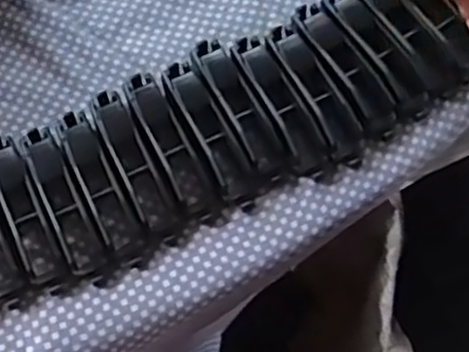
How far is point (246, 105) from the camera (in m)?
0.320
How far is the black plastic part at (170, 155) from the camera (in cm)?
32.2
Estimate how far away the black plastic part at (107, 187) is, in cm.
31.7
